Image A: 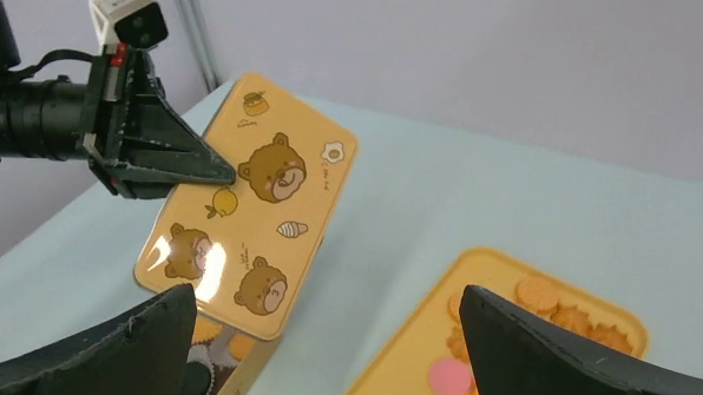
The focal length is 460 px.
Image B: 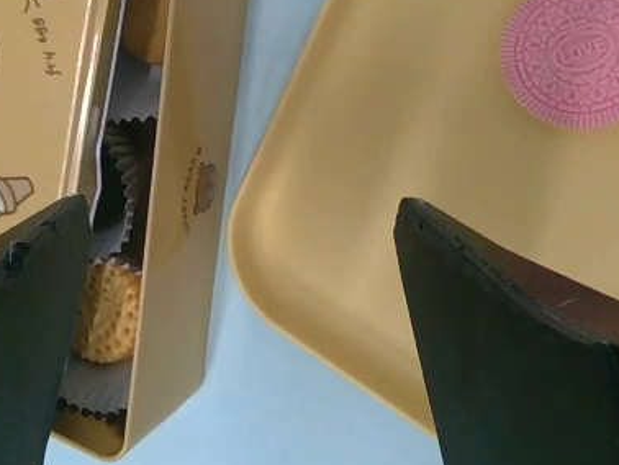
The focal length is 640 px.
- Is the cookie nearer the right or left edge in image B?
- Left.
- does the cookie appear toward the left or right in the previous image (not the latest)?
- Right.
